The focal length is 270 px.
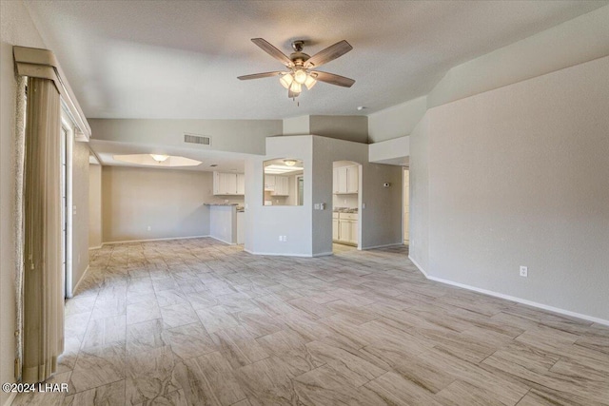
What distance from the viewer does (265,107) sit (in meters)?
5.12

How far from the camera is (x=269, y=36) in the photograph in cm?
288

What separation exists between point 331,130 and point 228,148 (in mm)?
2350

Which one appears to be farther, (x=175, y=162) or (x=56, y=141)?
(x=175, y=162)

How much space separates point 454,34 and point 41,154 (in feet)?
13.1

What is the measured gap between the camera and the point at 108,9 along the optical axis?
229cm

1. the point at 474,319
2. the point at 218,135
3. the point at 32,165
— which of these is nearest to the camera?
the point at 32,165

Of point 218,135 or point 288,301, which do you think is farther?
point 218,135

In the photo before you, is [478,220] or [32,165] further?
[478,220]

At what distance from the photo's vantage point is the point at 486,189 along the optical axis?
11.3 ft

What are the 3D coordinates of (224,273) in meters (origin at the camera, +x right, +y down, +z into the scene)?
(-1.35, 1.19, 4.48)

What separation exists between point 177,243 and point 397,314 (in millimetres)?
6606

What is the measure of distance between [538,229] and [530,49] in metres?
2.22

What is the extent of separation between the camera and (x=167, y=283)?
12.9ft

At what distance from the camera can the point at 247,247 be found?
248 inches

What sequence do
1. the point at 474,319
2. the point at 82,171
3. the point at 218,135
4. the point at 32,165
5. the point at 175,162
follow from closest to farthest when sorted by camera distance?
the point at 32,165, the point at 474,319, the point at 82,171, the point at 218,135, the point at 175,162

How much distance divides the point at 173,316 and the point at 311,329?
4.89ft

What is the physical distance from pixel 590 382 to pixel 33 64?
415 centimetres

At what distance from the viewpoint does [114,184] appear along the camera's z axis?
24.9ft

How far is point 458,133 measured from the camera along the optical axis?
3713mm

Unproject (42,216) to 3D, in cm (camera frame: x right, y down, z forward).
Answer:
(-171, 9, 174)

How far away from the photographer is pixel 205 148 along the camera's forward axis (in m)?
5.51

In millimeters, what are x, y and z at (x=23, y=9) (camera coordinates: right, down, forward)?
(-2028, -1393, 1920)
